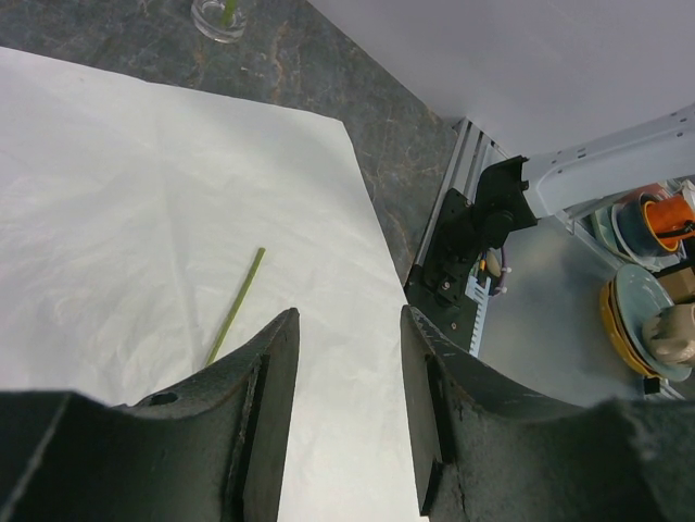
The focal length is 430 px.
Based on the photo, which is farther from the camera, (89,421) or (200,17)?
(200,17)

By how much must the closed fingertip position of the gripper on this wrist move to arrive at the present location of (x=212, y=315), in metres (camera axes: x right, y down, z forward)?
(-0.130, 0.031, 0.245)

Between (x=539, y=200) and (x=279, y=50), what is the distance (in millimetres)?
410

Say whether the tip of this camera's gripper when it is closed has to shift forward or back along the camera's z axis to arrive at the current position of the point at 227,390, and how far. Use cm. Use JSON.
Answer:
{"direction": "back", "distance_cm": 7.2}

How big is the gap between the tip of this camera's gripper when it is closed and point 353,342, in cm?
32.2

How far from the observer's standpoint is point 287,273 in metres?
0.46

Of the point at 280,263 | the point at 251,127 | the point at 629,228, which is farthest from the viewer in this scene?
the point at 629,228

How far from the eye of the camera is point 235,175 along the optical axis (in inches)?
18.59

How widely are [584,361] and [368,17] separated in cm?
66.7

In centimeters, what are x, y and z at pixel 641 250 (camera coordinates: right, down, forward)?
(59.8, -2.5, 87.5)

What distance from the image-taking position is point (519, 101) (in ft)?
2.47

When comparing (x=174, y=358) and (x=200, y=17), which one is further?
(x=200, y=17)

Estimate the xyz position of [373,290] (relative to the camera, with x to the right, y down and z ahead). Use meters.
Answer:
(0.023, 0.034, 0.509)

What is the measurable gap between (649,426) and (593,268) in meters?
0.91

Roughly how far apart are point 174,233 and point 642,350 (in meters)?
0.74

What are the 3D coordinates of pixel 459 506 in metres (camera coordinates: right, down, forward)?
(0.018, 0.042, 0.073)

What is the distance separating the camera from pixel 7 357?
11.91 inches

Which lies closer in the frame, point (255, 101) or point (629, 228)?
point (255, 101)

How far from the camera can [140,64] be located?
467 mm

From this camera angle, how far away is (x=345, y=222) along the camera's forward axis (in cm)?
53.2

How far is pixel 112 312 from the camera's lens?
35.0cm

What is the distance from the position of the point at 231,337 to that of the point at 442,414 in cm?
34.5

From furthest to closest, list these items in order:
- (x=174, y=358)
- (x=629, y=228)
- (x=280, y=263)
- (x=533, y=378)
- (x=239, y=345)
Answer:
(x=629, y=228)
(x=533, y=378)
(x=280, y=263)
(x=239, y=345)
(x=174, y=358)

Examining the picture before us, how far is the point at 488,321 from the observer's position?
59.8 centimetres

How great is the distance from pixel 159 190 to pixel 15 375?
7.76 inches

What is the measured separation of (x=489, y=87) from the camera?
747mm

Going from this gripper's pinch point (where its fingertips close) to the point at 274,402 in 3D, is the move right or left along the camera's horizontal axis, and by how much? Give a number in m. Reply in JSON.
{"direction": "left", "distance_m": 0.017}
